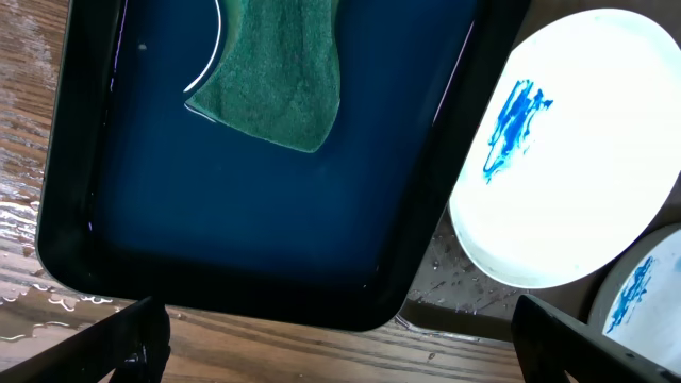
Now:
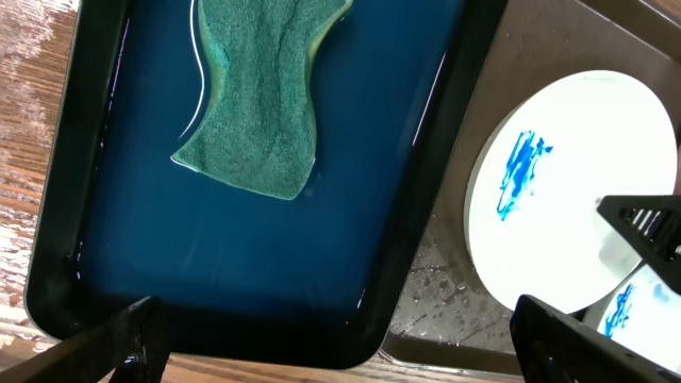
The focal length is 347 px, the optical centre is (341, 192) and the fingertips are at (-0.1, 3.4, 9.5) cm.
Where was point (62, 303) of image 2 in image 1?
[75, 255]
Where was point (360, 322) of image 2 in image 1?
[378, 287]
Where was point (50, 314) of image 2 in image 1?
[64, 266]
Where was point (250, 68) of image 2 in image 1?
[271, 3]
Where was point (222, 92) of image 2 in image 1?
[241, 31]
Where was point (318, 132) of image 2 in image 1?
[342, 78]
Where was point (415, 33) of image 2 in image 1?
out of view
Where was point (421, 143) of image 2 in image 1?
[453, 94]
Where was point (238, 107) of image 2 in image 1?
[258, 48]
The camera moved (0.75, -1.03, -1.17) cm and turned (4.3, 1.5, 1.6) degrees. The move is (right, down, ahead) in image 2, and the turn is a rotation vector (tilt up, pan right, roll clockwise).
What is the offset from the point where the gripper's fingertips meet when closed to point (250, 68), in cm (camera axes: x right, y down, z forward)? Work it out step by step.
Same point in image 1: (271, 3)
Lens distortion: small
With the camera's turn undone = (271, 3) rotated by (-4.3, -1.5, -1.6) degrees = (259, 37)
Disparity in y = 37 - 68 = -31 px
Pixels from centre = 37 - 192 = -155 px
Depth = (focal length * move down - pixels from centre * move ahead) / disparity = (347 * (-1.03) - (-155) * (-1.17)) / (-31) = (-357.41 - 181.35) / (-31) = -538.76 / (-31) = 17.4 cm
Right of the camera = (x - centre x) * depth / focal length = (250 - 341) * 17.4 / 347 = -4.6 cm
Down from the camera = (y - centre y) * depth / focal length = (68 - 192) * 17.4 / 347 = -6.2 cm
From the fingertips = (right, down, depth) - fingertips = (-4.6, -6.2, 17.4) - (-0.1, 3.4, 9.5) = (-4.5, -9.6, 7.9) cm
Would closing now pinch that exact spot? no
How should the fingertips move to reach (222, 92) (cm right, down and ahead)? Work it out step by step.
Same point in image 1: (241, 31)
Lens distortion: small
With the camera's turn undone = (241, 31) rotated by (-4.3, -1.5, -1.6) degrees = (230, 63)
Disparity in y = 63 - 92 = -29 px
Pixels from centre = 63 - 192 = -129 px
Depth = (focal length * move down - pixels from centre * move ahead) / disparity = (347 * (-1.03) - (-129) * (-1.17)) / (-29) = (-357.41 - 150.93) / (-29) = -508.34 / (-29) = 17.5 cm
Right of the camera = (x - centre x) * depth / focal length = (222 - 341) * 17.5 / 347 = -6.0 cm
Down from the camera = (y - centre y) * depth / focal length = (92 - 192) * 17.5 / 347 = -5.0 cm
From the fingertips = (right, down, depth) - fingertips = (-6.0, -5.0, 17.5) - (-0.1, 3.4, 9.5) = (-5.9, -8.4, 8.0) cm
Would closing now pinch that exact spot? no
